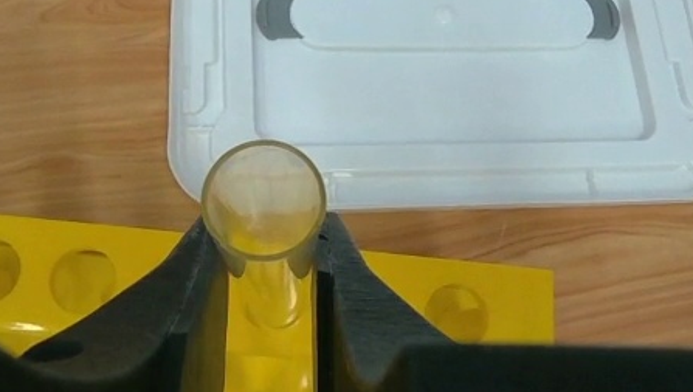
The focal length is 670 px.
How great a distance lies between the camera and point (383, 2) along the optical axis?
0.36m

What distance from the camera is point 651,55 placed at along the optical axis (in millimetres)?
372

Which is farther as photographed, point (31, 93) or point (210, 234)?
point (31, 93)

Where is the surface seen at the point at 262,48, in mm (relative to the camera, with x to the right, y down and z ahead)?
(-44, -77, 341)

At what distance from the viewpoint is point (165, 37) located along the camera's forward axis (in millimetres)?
338

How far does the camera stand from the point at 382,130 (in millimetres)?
342

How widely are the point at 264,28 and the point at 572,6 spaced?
175 mm

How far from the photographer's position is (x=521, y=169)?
347mm

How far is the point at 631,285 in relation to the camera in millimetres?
346

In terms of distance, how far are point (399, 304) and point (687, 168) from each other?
0.32m

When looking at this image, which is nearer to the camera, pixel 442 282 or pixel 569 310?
pixel 442 282

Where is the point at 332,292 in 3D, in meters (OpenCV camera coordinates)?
(-0.002, 0.014, 0.099)

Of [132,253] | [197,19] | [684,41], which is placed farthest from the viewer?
[684,41]

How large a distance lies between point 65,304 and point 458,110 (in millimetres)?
217

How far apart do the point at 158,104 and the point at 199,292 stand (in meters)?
0.25

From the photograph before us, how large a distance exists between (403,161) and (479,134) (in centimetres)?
4.4

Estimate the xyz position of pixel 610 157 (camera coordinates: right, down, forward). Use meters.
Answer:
(0.137, -0.021, 0.356)

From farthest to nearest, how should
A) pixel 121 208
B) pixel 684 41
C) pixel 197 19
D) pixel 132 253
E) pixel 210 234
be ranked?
1. pixel 684 41
2. pixel 197 19
3. pixel 121 208
4. pixel 132 253
5. pixel 210 234

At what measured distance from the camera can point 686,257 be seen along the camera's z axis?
1.163ft

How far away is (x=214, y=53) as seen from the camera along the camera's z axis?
1.095ft

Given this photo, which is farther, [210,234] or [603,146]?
[603,146]

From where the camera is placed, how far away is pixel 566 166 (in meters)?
0.35

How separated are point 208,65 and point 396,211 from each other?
120mm
